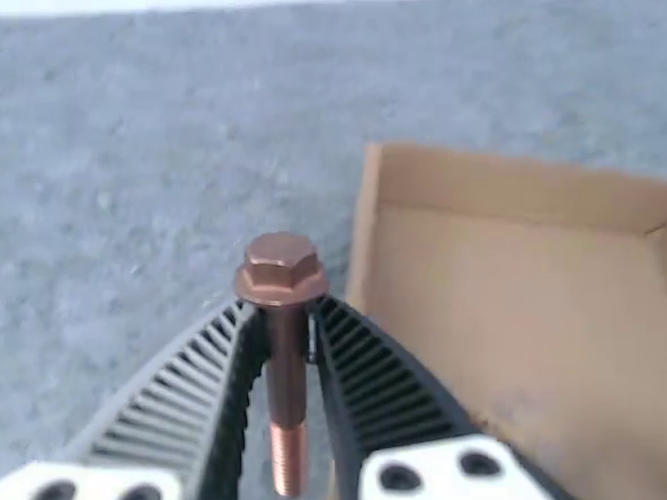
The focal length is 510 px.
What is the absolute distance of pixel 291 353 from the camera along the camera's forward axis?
0.115 metres

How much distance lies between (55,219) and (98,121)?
72 mm

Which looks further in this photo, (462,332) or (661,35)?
(661,35)

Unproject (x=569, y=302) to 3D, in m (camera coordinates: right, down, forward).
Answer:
(0.111, 0.025, 0.243)

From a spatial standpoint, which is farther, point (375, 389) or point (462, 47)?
point (462, 47)

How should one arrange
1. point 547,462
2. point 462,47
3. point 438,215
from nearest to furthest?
1. point 547,462
2. point 438,215
3. point 462,47

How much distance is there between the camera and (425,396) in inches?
3.47

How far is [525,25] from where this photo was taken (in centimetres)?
36.6

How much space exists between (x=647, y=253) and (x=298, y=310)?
222 millimetres

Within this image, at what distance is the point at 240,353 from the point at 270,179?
187mm

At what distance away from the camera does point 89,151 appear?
0.937ft

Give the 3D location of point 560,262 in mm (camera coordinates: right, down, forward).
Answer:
(112, 6, 254)

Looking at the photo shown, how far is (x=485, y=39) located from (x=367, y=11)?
8.5 cm

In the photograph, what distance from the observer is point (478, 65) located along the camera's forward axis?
339 mm

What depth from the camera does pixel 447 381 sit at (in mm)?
219

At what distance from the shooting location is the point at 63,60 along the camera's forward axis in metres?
0.328

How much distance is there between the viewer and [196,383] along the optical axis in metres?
0.093

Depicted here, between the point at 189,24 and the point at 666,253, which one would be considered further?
the point at 189,24

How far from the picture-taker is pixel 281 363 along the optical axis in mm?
117

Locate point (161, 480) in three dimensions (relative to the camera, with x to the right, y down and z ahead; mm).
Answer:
(-24, 32, 70)

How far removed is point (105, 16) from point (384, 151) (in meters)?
0.244

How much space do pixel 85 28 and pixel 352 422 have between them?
0.361 metres

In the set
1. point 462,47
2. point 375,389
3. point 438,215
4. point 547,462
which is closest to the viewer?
point 375,389
